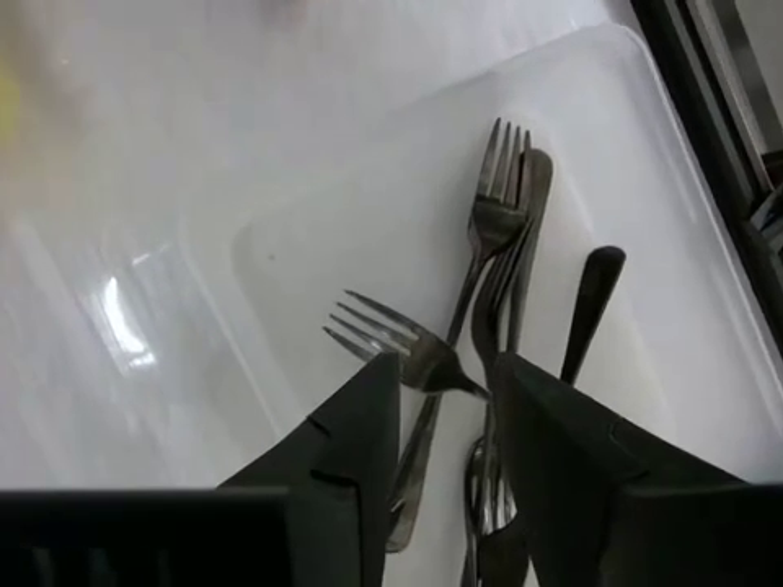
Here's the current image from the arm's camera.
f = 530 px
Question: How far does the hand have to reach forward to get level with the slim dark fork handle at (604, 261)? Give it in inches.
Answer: 6.2 inches

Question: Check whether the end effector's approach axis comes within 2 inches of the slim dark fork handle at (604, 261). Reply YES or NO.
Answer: NO

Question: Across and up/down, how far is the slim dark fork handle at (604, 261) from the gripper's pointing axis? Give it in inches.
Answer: right: 3.3 inches, down: 0.9 inches

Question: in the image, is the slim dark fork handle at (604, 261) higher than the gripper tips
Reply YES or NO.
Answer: YES

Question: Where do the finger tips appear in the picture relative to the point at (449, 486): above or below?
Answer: above

